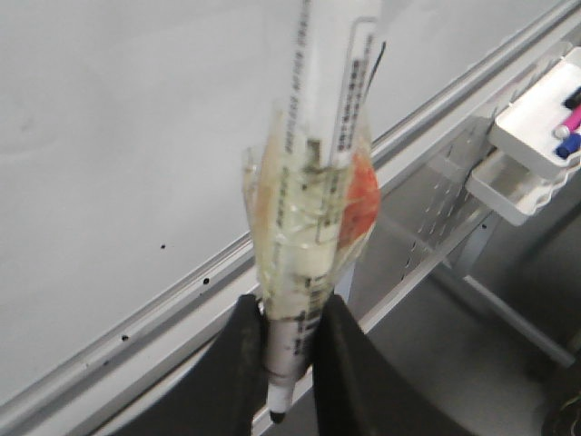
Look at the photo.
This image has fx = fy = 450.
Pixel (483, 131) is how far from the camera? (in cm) That's 48 centimeters.
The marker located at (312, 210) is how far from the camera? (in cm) That's 10 centimeters.
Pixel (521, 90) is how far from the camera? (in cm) That's 49 centimeters.
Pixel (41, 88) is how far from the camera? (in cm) That's 13 centimeters.
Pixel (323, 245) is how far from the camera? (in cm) That's 10 centimeters.
